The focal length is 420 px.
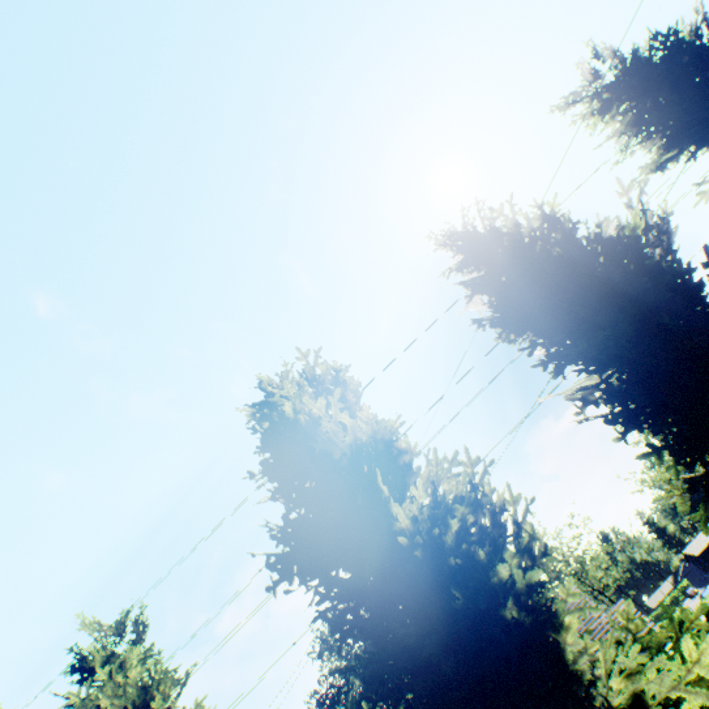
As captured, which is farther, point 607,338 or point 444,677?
point 607,338

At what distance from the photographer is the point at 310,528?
6.24m

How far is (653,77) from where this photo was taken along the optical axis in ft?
30.2

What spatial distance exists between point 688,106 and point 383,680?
11837 mm

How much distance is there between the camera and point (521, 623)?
15.1 feet

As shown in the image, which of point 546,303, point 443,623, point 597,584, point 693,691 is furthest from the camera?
point 597,584

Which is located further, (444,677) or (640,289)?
(640,289)

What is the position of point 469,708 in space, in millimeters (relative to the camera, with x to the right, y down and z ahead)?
(1300, 4023, 4642)

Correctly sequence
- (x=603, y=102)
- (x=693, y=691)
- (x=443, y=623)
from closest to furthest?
(x=693, y=691), (x=443, y=623), (x=603, y=102)

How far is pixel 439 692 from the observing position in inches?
174

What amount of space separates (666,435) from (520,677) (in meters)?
4.07

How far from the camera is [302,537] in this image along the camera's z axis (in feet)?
21.0

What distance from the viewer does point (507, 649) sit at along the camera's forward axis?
4677 millimetres

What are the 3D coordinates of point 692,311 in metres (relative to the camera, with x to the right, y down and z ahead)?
(5.03, -0.63, 6.14)

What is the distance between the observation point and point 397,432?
7.69 metres

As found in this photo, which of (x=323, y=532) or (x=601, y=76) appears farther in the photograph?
(x=601, y=76)

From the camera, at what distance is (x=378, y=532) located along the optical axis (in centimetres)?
603

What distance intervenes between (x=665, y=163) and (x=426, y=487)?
9.14 m

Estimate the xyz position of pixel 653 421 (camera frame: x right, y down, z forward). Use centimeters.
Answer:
(455, 103, 626)

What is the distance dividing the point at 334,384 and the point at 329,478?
1841mm

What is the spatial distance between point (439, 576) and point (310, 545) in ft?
6.35

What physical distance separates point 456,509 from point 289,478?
10.7 feet

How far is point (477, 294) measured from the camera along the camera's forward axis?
344 inches
